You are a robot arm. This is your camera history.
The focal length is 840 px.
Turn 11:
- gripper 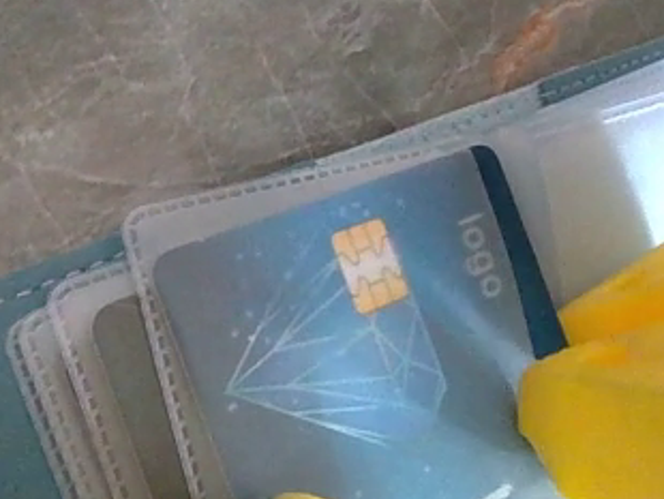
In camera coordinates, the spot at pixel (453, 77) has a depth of 13.3 centimetres.
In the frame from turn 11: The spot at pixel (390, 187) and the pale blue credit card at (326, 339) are 2.3 centimetres apart.
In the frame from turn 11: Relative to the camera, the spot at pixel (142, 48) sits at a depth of 10.7 centimetres.
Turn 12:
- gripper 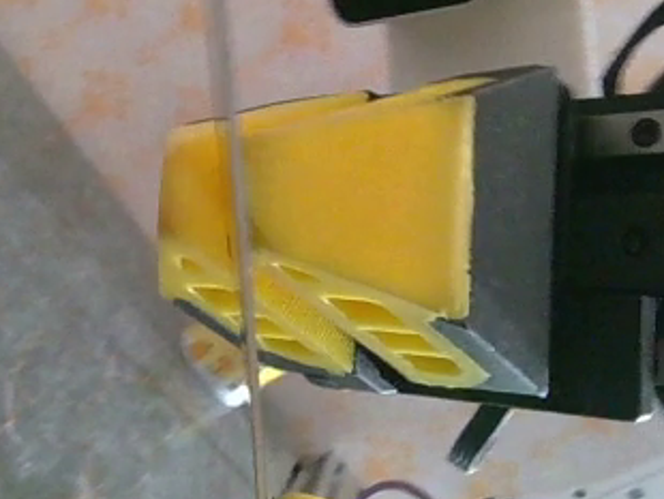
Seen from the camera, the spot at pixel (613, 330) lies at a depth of 16.2 centimetres.
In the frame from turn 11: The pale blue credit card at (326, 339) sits 10.7 centimetres from the camera.
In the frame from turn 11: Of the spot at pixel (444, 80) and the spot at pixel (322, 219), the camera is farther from the spot at pixel (444, 80).
